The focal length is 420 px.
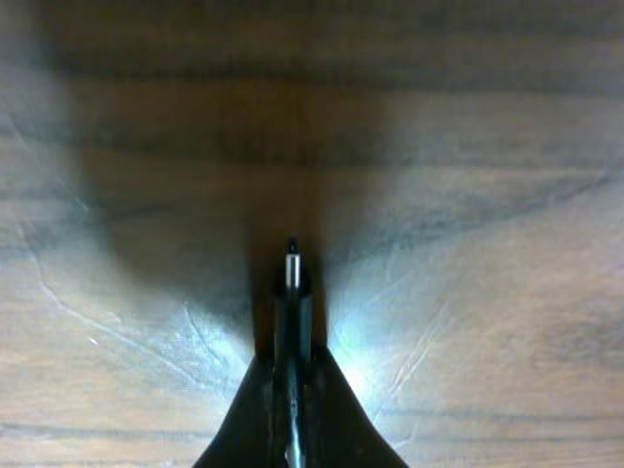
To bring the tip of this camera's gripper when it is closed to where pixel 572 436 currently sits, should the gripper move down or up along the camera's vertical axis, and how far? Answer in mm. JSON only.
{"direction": "down", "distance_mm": 25}

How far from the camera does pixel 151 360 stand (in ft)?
0.30

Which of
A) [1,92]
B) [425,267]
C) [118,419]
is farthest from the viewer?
[118,419]

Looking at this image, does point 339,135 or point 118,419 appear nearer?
point 339,135

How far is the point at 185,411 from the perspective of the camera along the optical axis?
0.10 meters

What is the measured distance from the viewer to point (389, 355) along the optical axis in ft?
0.32

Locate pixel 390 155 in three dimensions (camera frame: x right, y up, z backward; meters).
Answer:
(0.012, 0.012, -0.068)

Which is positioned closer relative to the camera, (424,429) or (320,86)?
(320,86)

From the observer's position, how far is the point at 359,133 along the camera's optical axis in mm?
65

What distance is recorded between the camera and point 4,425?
102mm

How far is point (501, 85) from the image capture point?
0.207ft

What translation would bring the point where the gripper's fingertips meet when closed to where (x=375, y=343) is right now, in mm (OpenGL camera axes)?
(21, 10, -1)

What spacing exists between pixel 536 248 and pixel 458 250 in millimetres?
15

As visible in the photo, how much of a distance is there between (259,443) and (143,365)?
44 millimetres

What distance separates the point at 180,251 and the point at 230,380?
0.130 feet

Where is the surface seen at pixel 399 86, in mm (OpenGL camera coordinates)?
(13, 21, -62)

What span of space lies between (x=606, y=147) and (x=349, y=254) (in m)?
0.04

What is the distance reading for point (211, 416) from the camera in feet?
0.35

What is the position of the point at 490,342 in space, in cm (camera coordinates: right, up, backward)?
(4.0, -2.5, -9.8)

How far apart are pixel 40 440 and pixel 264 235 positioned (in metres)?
0.09

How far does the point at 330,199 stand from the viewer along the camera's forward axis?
0.235 ft

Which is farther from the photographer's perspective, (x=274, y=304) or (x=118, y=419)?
(x=118, y=419)

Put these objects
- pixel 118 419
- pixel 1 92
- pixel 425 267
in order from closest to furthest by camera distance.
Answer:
pixel 1 92
pixel 425 267
pixel 118 419

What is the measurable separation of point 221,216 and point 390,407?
7.2 centimetres

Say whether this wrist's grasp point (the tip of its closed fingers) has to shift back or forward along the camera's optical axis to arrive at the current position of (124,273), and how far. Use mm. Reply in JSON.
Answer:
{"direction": "back", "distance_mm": 18}

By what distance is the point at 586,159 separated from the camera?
7.2 cm

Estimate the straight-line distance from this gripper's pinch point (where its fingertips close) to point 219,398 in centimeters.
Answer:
1.9
